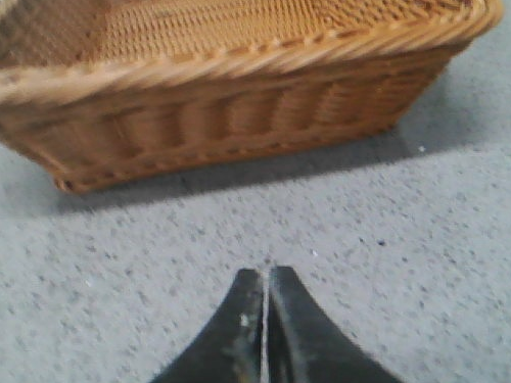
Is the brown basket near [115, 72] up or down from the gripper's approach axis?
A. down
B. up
B

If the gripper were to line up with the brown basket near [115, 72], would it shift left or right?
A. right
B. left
B

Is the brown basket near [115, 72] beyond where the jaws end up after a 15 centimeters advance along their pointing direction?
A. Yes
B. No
B

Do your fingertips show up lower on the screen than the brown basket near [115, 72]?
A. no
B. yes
B

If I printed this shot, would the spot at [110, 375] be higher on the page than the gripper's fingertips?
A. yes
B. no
B

